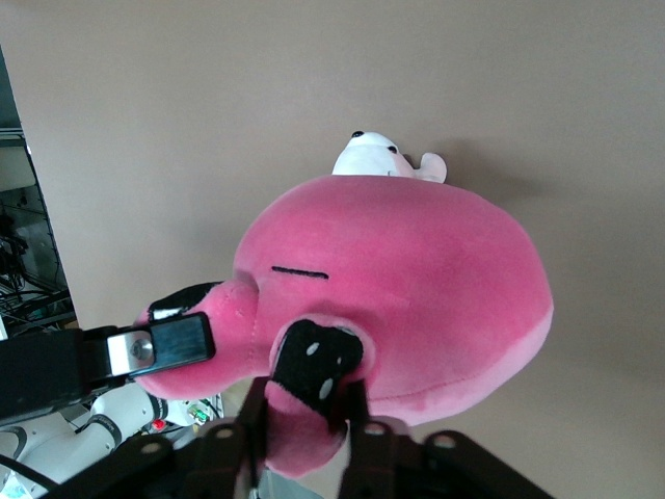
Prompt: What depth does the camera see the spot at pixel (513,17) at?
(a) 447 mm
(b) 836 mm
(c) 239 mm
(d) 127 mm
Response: a

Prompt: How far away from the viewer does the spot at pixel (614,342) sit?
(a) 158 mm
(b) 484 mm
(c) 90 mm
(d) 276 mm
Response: b

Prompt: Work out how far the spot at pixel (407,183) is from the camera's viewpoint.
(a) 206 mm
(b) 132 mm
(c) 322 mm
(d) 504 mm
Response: a

